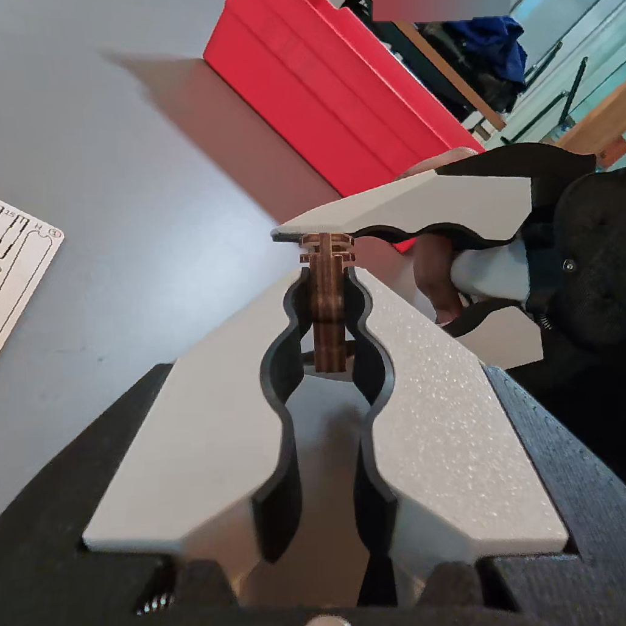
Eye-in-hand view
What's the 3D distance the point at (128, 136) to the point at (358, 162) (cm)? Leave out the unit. 21.3
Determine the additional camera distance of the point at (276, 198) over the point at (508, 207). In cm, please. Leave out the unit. 19.4
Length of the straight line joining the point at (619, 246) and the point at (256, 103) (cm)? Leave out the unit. 36.4
